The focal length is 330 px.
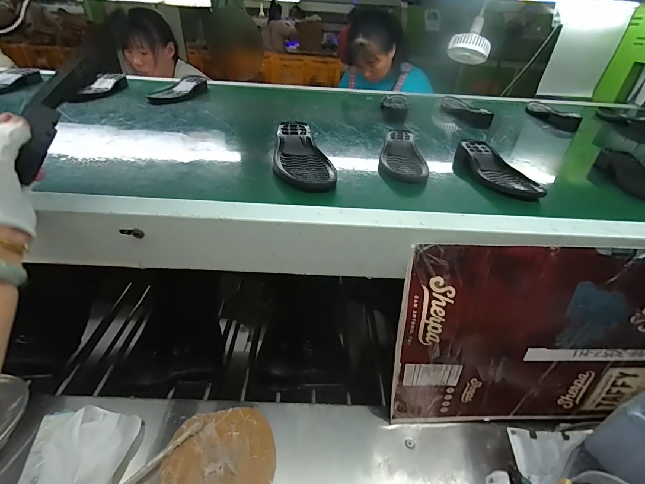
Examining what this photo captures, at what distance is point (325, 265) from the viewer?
1.415 feet

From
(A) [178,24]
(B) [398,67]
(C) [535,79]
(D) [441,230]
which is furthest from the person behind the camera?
(A) [178,24]

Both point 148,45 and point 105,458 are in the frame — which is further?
point 148,45

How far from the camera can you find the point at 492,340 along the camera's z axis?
44.5cm

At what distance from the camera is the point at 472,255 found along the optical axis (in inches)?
15.52

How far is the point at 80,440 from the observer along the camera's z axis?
0.463m

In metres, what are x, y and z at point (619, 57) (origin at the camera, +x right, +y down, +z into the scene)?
(1.011, -0.629, 1.132)

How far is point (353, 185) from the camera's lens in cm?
49.6

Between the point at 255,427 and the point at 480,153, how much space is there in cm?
59.6

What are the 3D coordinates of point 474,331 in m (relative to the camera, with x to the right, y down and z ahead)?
(0.201, 0.119, 0.439)

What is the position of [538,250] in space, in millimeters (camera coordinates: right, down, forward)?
(252, 10, 387)

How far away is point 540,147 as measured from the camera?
136.6 cm

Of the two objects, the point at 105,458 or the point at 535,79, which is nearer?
the point at 105,458

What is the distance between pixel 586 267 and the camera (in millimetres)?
393

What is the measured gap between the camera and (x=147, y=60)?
4.295 feet

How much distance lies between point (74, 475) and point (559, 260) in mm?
665

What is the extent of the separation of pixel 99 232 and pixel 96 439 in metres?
0.304

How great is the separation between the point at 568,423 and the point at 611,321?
0.696 ft

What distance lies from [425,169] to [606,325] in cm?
32.2

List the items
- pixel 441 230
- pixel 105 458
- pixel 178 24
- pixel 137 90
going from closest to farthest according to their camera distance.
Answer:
pixel 441 230
pixel 105 458
pixel 137 90
pixel 178 24

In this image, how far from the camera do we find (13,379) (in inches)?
22.41

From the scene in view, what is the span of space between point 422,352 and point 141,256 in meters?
0.392

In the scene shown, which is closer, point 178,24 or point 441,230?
point 441,230
